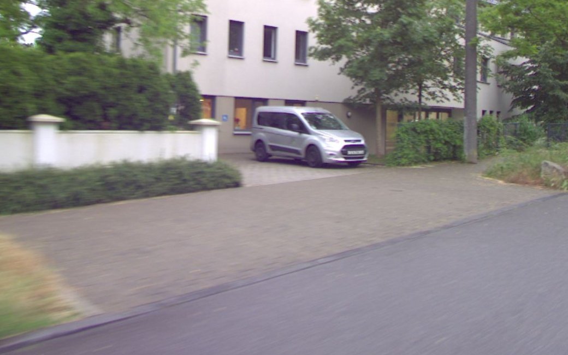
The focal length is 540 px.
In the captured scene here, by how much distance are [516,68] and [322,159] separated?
20805 millimetres

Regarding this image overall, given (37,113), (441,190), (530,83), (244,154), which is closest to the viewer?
(37,113)

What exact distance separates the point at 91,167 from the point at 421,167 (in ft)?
32.5

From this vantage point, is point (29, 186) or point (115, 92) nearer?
point (29, 186)

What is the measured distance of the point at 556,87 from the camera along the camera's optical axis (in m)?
29.8

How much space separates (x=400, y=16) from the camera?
57.7ft

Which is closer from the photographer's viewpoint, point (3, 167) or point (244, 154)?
point (3, 167)

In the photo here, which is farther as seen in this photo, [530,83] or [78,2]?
[530,83]

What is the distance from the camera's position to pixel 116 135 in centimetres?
1005

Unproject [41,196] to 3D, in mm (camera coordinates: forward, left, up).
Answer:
(7990, 3704, -303)

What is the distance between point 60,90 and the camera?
366 inches

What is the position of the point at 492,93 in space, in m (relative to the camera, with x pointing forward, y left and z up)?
(31.85, -11.51, 4.62)

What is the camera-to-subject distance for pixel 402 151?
664 inches

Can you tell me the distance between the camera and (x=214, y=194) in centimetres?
995

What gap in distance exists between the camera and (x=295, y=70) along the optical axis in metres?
22.7

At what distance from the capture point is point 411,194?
36.3 ft

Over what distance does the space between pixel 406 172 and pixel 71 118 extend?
28.7 feet

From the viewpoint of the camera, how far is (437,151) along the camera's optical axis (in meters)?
18.7

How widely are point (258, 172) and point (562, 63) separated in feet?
77.8

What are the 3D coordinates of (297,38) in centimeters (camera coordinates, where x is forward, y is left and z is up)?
(2401, -61, 597)

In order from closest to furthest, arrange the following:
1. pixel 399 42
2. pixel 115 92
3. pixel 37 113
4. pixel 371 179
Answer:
pixel 37 113 < pixel 115 92 < pixel 371 179 < pixel 399 42

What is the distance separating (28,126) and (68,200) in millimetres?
1898

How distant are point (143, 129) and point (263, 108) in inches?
323
